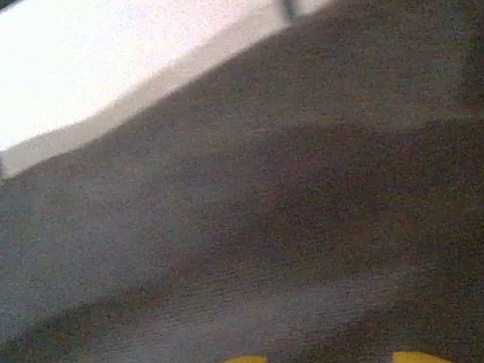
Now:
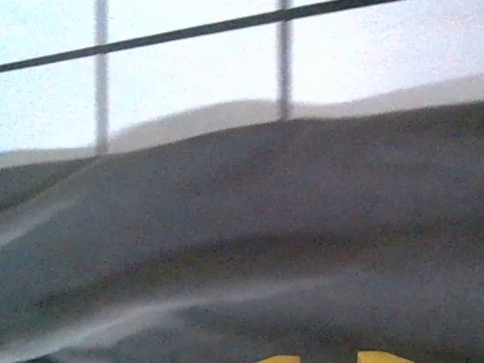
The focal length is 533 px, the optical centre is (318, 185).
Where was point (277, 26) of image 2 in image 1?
out of view
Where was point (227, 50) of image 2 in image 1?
out of view
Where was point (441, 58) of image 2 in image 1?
[120, 38]
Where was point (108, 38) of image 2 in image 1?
out of view
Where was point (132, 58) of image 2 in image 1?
out of view
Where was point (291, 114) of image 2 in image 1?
out of view
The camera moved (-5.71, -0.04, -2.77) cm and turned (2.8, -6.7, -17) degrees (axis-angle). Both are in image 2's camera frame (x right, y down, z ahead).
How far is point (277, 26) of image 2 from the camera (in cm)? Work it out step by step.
In image 1: out of view, so can't triangulate
Estimated depth ≈ 18.8 cm
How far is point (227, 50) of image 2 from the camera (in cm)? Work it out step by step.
In image 1: out of view, so can't triangulate
Estimated depth ≈ 20.0 cm
